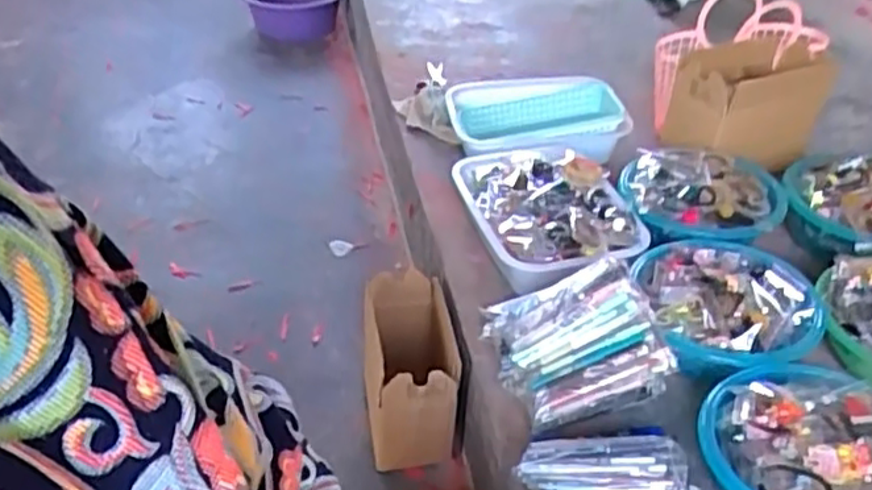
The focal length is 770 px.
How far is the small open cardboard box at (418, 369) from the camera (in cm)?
112.1
